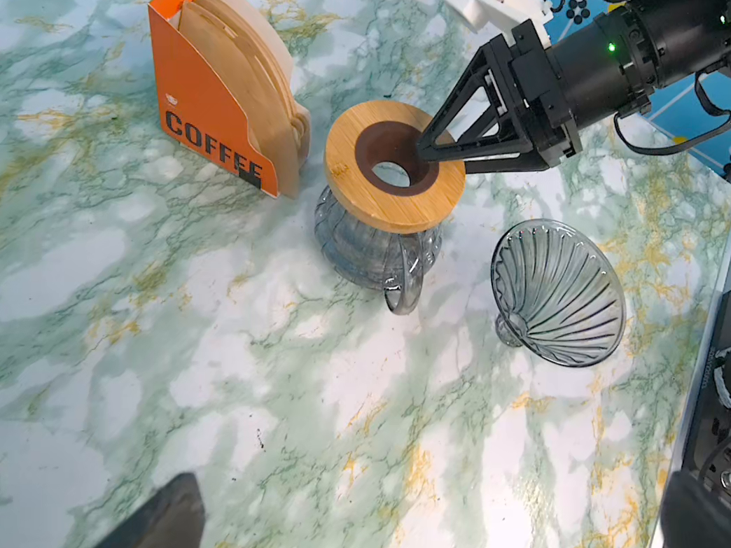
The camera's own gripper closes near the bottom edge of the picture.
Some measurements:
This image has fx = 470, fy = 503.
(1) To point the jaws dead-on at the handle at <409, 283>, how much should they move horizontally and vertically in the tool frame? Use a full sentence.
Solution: Move the gripper 0.4 inches to the left and 4.7 inches down.
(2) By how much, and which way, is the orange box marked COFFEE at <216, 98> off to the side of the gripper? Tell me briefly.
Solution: About 5.9 inches to the left, I think.
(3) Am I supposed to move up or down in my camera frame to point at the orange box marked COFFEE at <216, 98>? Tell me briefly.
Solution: Up from the camera's view.
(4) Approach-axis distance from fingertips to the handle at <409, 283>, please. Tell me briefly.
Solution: 10.1 inches in the pointing direction.
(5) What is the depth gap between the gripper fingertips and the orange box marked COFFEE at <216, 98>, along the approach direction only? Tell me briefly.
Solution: Around 11.2 inches to go.
